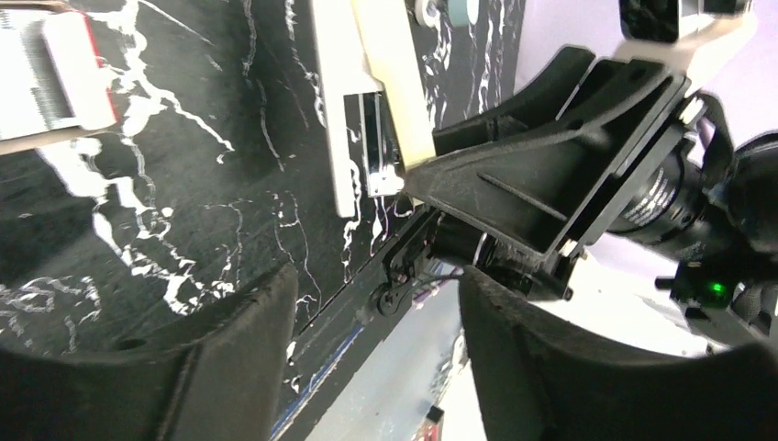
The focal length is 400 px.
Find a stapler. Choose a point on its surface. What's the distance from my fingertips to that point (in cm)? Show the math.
Where the fingertips would meet: pixel (375, 271), depth ≈ 14.9 cm
Stapler: pixel (365, 52), depth ≈ 16.7 cm
Forward = object depth - fingertip depth = 16.7 - 14.9 = 1.8 cm
Right of the fingertips ≈ -0.4 cm
Down from the fingertips ≈ -9.0 cm
Distance = √(forward² + right² + down²) = √(1.8² + (-0.4)² + (-9.0)²) = 9.2 cm
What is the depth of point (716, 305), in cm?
23.9
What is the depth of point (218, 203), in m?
0.202
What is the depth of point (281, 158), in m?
0.229
